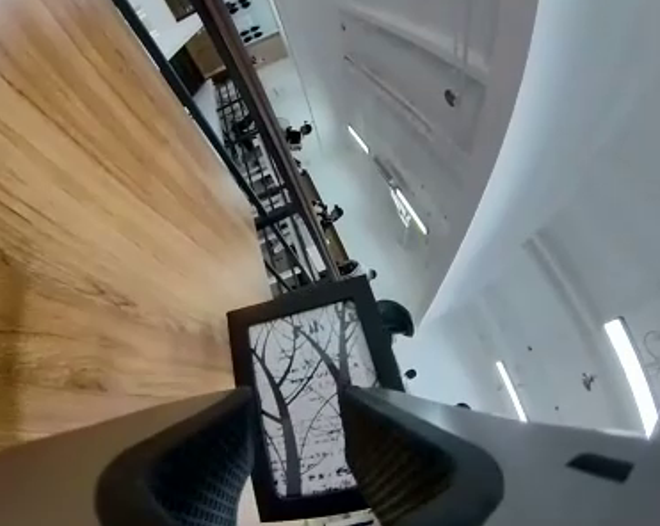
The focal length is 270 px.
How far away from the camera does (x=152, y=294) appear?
27.8 centimetres

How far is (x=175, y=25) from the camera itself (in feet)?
9.139

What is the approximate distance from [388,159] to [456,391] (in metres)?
4.790

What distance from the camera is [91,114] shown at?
0.785 ft

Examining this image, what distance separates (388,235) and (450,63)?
3.240 m

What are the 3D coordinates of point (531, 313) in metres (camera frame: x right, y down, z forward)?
(2.860, 0.712, 3.379)

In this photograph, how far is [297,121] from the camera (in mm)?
5592

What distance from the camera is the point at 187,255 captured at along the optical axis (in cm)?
39.8

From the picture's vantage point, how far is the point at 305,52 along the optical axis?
453.7 centimetres

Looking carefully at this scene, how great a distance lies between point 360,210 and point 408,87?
2474mm

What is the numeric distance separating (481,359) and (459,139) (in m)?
3.803

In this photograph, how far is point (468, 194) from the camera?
6.259 ft

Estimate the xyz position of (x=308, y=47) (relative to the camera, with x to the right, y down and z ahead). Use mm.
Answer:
(-320, -4309, 4462)

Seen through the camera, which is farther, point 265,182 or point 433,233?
point 433,233

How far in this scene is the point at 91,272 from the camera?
0.642 ft

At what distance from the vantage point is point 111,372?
0.180 meters

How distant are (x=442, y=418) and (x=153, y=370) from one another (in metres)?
0.281

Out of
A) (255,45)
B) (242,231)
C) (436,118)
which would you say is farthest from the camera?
(255,45)

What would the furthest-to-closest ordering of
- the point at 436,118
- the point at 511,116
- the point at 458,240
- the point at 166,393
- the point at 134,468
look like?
the point at 436,118
the point at 458,240
the point at 511,116
the point at 166,393
the point at 134,468

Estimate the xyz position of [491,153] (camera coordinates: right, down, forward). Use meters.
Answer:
(0.993, -0.654, 1.462)

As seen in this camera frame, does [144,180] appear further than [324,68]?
No

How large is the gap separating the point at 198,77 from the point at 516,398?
311.09 inches

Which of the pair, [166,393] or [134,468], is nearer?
[134,468]
